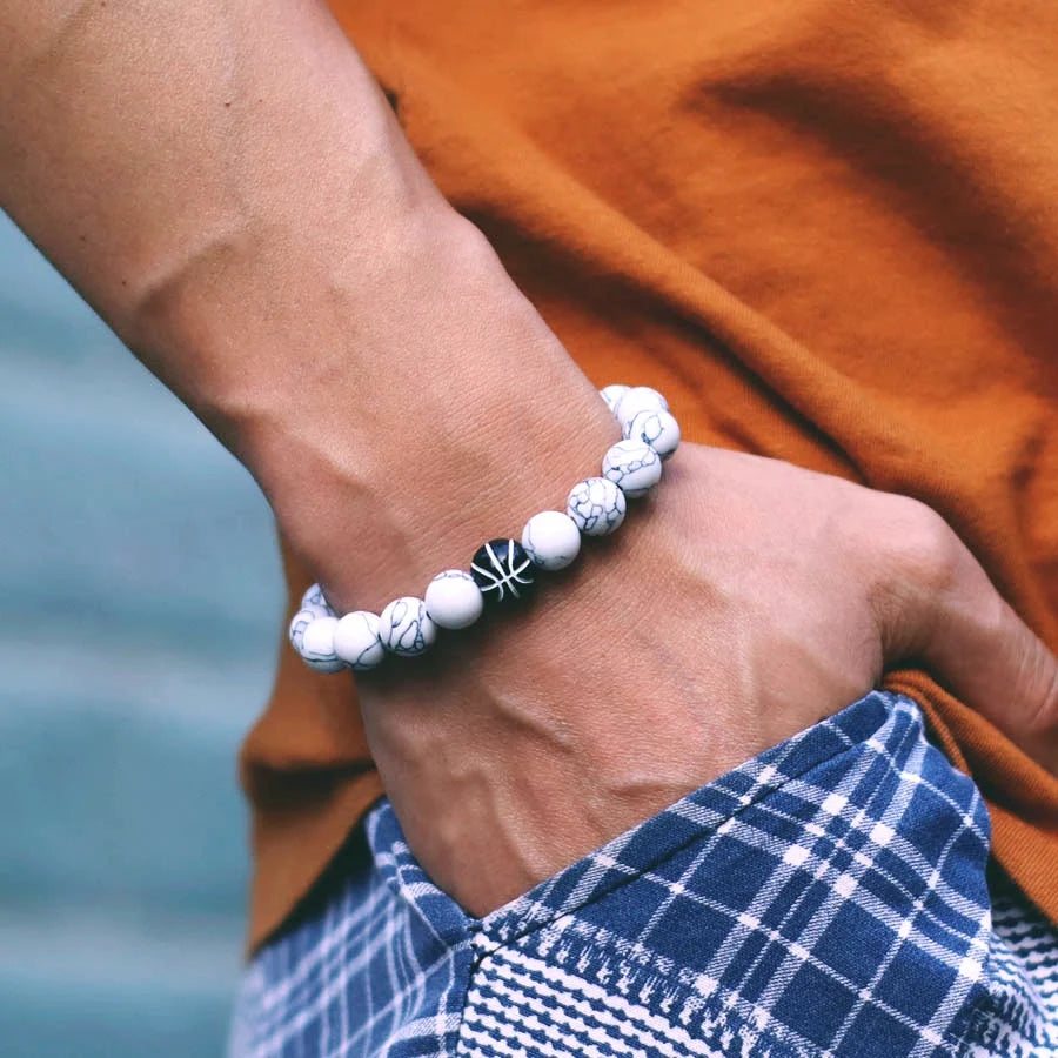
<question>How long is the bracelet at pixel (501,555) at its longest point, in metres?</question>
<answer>approx. 0.073 m</answer>
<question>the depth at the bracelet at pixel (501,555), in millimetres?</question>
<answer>approx. 289 mm</answer>
